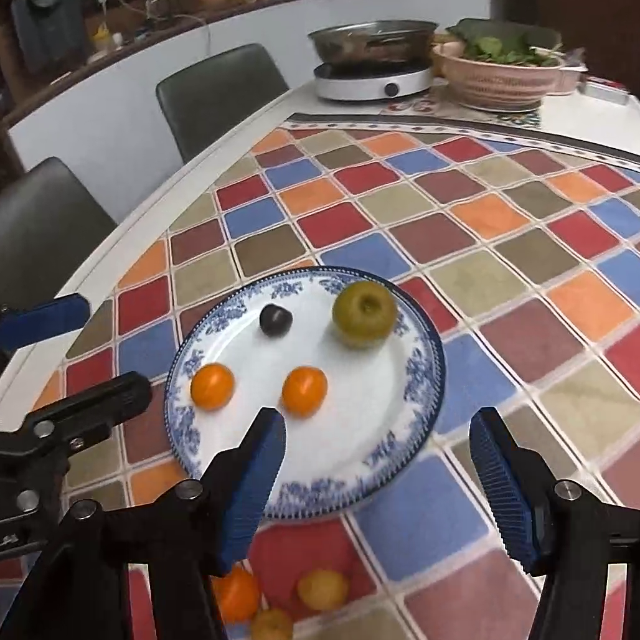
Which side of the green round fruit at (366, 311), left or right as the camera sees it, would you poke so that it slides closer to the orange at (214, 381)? Right.
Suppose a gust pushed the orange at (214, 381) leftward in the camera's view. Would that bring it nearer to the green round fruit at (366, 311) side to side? No.
